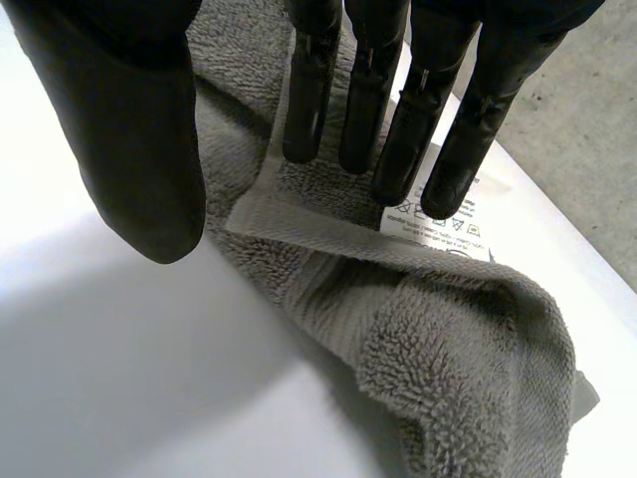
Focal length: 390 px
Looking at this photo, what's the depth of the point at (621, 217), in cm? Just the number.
52.0
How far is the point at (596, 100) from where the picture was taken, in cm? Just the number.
50.7
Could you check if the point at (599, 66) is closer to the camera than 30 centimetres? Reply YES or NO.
NO
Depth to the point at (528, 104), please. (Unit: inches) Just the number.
21.8
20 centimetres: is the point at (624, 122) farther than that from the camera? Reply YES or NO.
YES
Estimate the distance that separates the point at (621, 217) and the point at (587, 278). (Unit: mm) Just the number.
146
